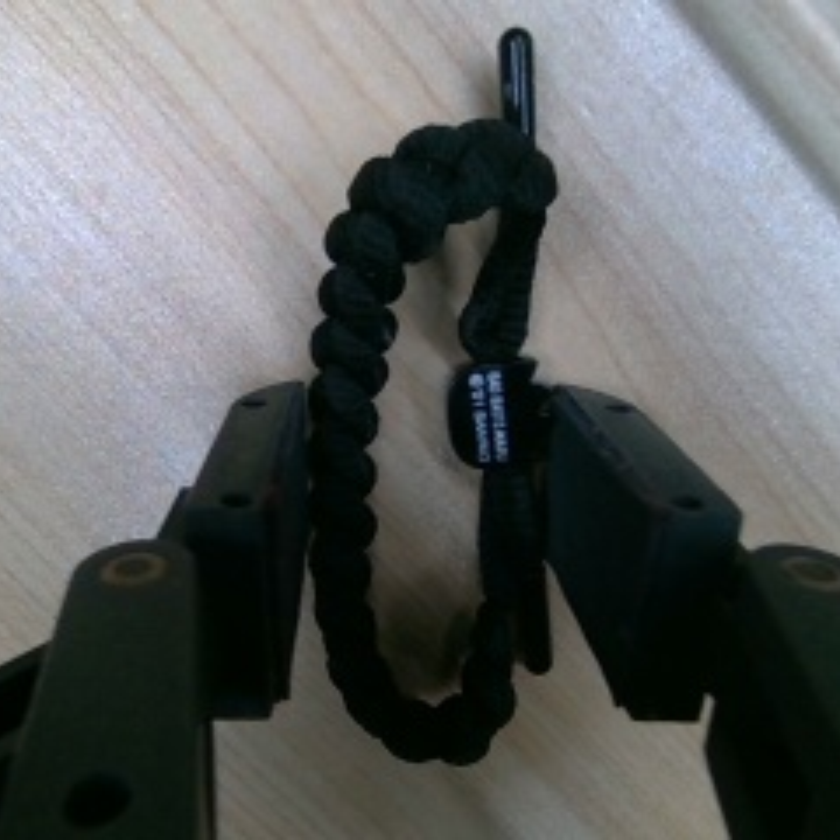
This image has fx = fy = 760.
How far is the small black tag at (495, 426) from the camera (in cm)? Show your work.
Real size ≈ 1.3 cm
Edges: (495, 365), (495, 467)
Size in pixels = 467 - 365 = 102 px
Depth = focal length * real size / size in pixels = 760 * 1.3 / 102 = 9.7 cm
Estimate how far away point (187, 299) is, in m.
0.106
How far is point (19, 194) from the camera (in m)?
0.104
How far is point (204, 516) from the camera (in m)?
0.069
